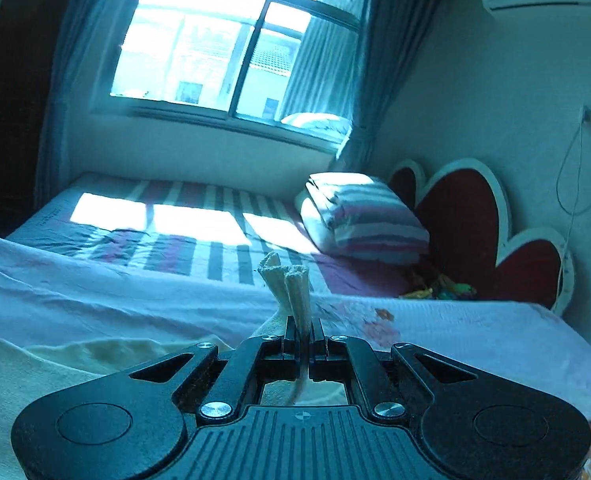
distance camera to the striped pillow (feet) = 4.0
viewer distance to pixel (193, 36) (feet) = 4.4
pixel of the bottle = bottle not found
